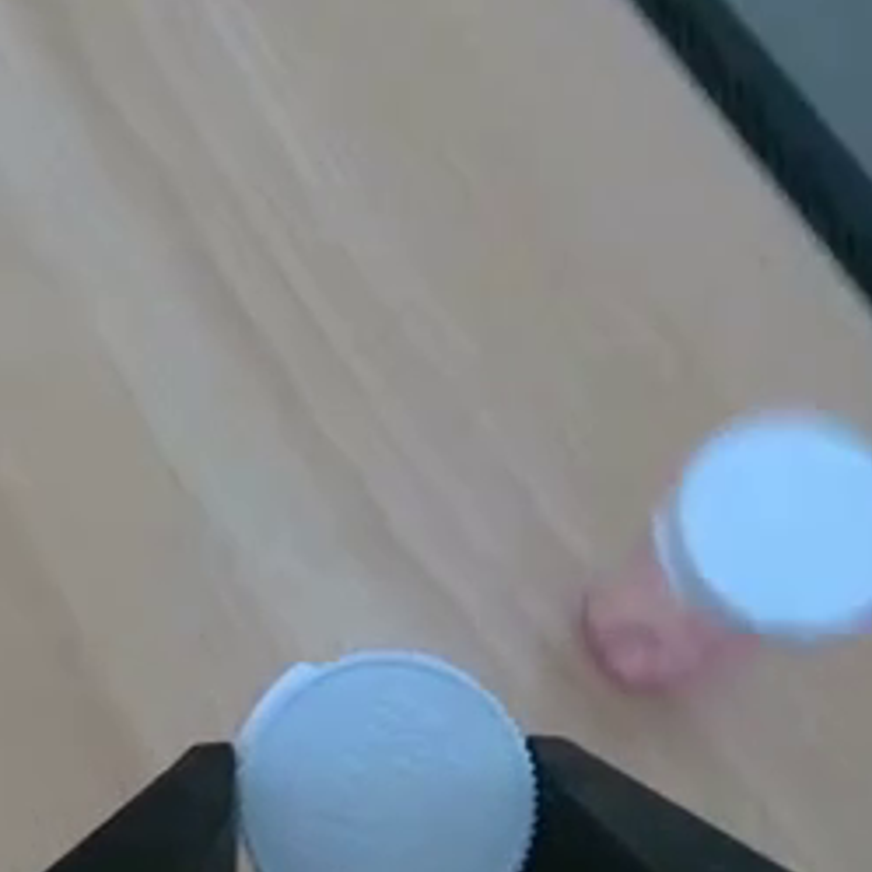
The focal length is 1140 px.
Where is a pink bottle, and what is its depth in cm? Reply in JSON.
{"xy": [775, 537], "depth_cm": 13.1}
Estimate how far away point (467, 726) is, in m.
0.100
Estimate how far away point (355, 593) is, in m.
0.195
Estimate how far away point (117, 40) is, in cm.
22.1
